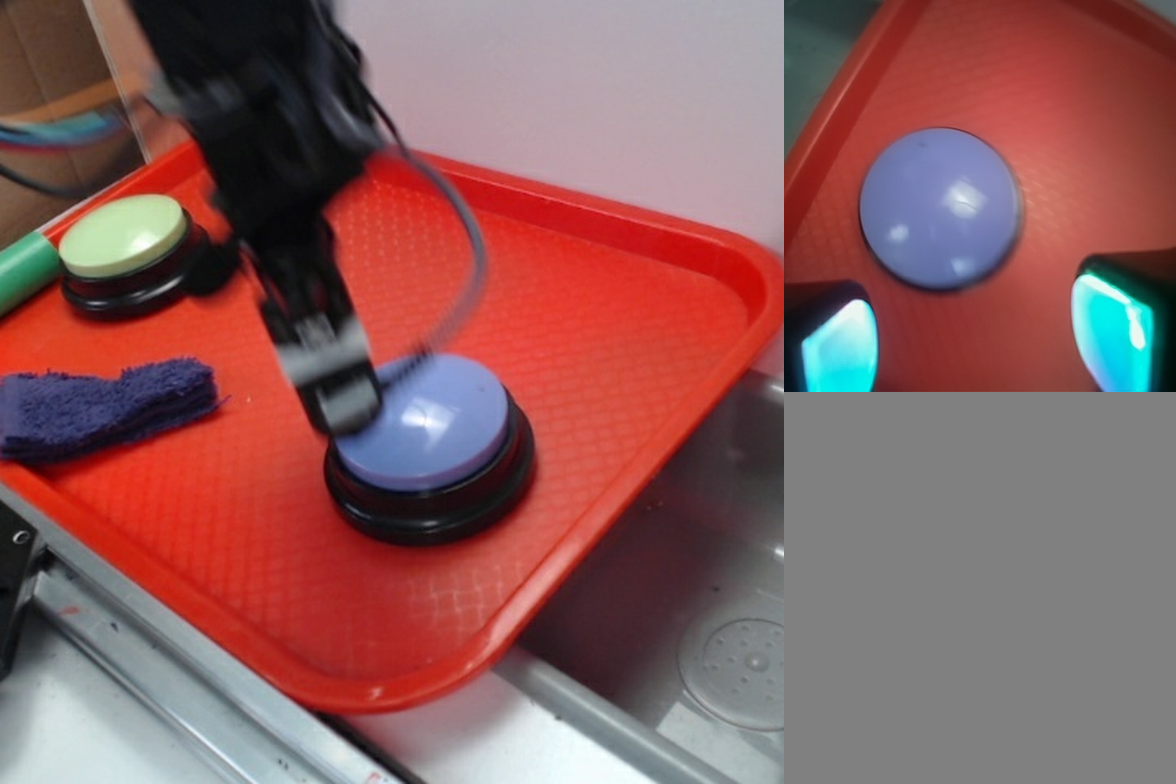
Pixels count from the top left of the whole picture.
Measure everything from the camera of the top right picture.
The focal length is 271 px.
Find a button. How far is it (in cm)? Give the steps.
Location: (940, 206)
Edges: (893, 142), (986, 275)
Apparent size = sqrt((986 - 893)^2 + (275 - 142)^2) = 162 px
Actual size: about 7.3 cm
Distance = focal length * actual size / apparent size = 271 * 7.3 / 162 = 12.2 cm
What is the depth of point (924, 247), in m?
0.115
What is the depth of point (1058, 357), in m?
0.144
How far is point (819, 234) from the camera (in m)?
0.142
